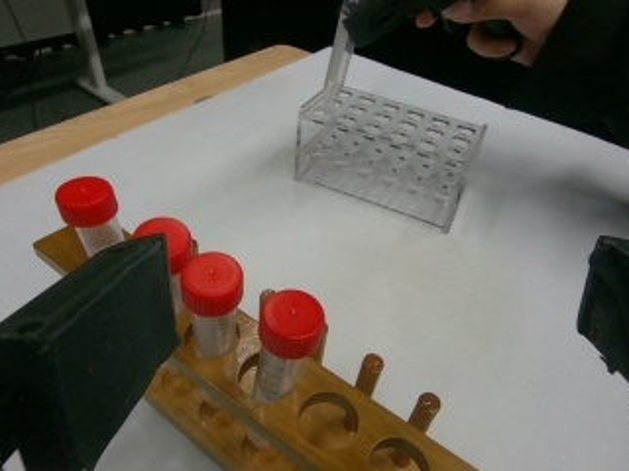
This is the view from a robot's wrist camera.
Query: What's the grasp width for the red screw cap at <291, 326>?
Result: 2.0 cm
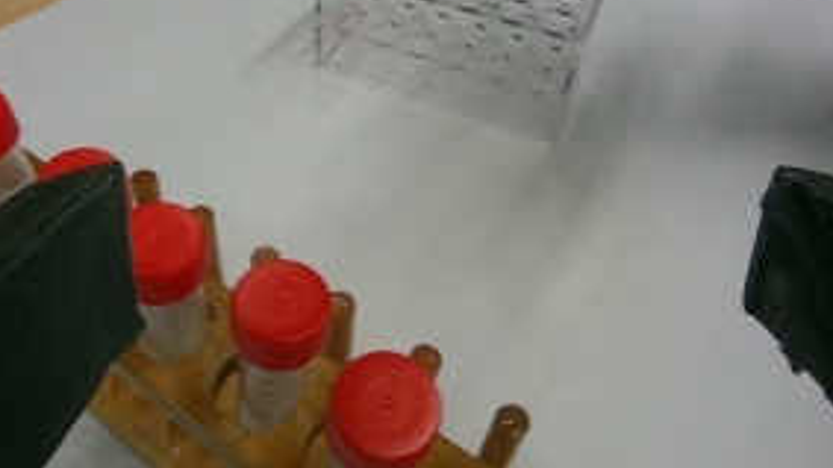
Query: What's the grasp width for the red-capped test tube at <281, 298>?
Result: 1.8 cm
